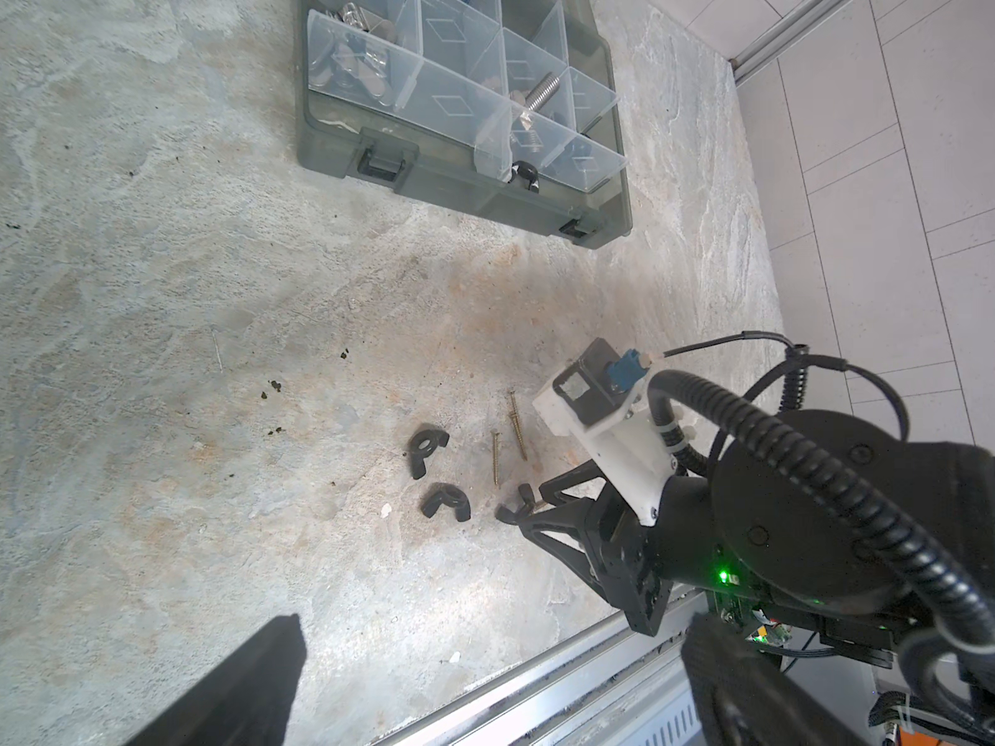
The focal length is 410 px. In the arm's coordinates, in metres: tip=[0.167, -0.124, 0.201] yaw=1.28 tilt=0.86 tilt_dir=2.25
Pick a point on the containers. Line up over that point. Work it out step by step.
Containers: at (454, 106)
Spot straight below the gripper: (310, 550)
Offset right in the picture ≈ 0.073 m
Offset up in the picture ≈ 0.310 m
Picture right, in the arm's axes = (cos(yaw), sin(yaw)) = (cos(1.28), sin(1.28)) = (0.287, 0.958)
Picture up, in the arm's axes = (-sin(yaw), cos(yaw)) = (-0.958, 0.287)
Move = offset right * picture right + offset up * picture up = 0.073 * (0.287, 0.958) + 0.310 * (-0.958, 0.287) = (-0.276, 0.159) m
New position = tip + move = (0.167, -0.124) + (-0.276, 0.159) = (-0.109, 0.035) m
Length of the move = sqrt((-0.276)^2 + 0.159^2) = 0.319 m
Already lined up (within 0.02 m)? 0.319 >= 0.02, so no
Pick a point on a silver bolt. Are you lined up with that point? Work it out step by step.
Silver bolt: at (541, 91)
Spot straight below the gripper: (310, 550)
Offset right in the picture ≈ 0.161 m
Offset up in the picture ≈ 0.372 m
Picture right, in the arm's axes = (cos(yaw), sin(yaw)) = (cos(1.28), sin(1.28)) = (0.287, 0.958)
Picture up, in the arm's axes = (-sin(yaw), cos(yaw)) = (-0.958, 0.287)
Move = offset right * picture right + offset up * picture up = 0.161 * (0.287, 0.958) + 0.372 * (-0.958, 0.287) = (-0.310, 0.261) m
New position = tip + move = (0.167, -0.124) + (-0.310, 0.261) = (-0.143, 0.137) m
Length of the move = sqrt((-0.310)^2 + 0.261^2) = 0.405 m
Lined up (within 0.02 m)? 0.405 >= 0.02, so no
